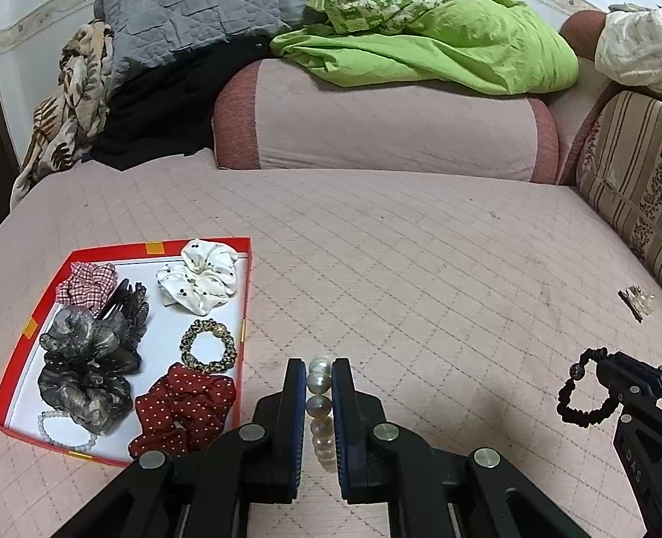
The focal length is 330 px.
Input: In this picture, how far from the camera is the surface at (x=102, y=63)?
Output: The surface at (x=102, y=63) lies at roughly 51.8 cm from the camera.
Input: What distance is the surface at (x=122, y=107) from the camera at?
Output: By my estimate, the surface at (x=122, y=107) is 57.4 cm from the camera.
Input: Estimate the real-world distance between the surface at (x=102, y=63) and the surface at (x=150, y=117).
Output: The 3D distance between the surface at (x=102, y=63) and the surface at (x=150, y=117) comes to 23.8 cm.
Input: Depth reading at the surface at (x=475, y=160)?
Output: Relative to the camera, the surface at (x=475, y=160) sits at a depth of 62.8 cm.
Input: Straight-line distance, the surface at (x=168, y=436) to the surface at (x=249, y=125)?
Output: As the crow flies, the surface at (x=168, y=436) to the surface at (x=249, y=125) is 56.3 cm.
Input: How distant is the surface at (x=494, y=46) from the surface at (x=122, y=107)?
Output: distance from the surface at (x=122, y=107) to the surface at (x=494, y=46) is roughly 83.2 cm
